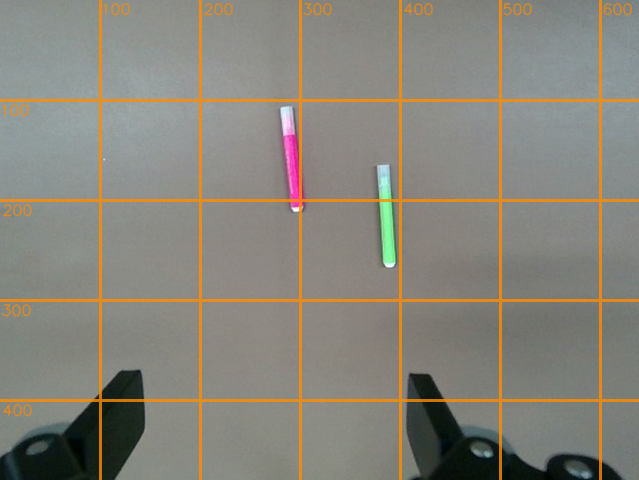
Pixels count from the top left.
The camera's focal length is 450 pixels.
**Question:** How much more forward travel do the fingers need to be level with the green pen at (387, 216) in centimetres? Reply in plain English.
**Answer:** Along where the gripper points, the separation between its tips and the green pen at (387, 216) is 42cm.

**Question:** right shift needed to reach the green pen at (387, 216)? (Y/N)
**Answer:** Y.

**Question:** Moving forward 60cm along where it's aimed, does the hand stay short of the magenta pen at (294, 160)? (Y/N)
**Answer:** N.

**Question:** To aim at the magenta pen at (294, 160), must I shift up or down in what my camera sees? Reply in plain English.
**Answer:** In the camera picture, the jaws need to travel toward the magenta pen at (294, 160) by going up.

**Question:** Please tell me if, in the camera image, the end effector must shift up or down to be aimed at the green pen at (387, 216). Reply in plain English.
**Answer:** From the wrist cam's viewpoint, getting the tool on the green pen at (387, 216) means going up.

